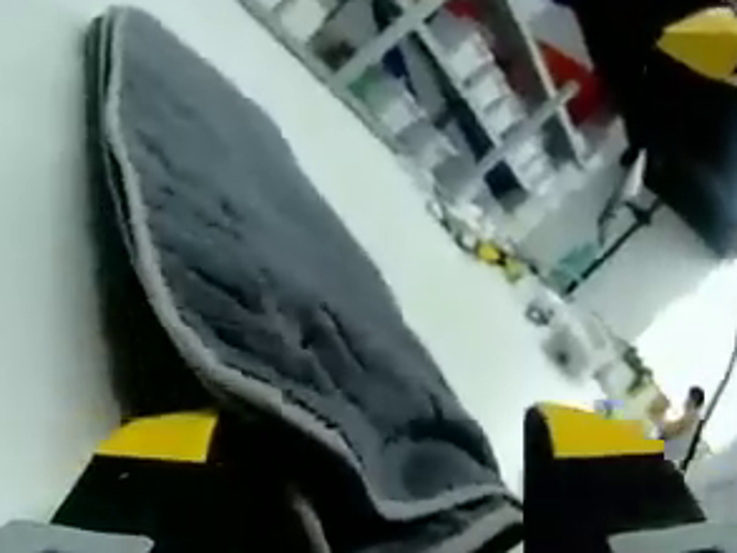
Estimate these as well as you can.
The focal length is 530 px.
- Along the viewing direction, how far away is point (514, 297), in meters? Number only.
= 1.458
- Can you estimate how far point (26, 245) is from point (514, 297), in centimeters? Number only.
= 141.7
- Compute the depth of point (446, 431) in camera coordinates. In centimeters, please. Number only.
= 20.3
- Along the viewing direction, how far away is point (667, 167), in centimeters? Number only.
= 502.0
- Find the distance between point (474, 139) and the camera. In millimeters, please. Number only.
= 4350
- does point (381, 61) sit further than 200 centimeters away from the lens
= Yes.
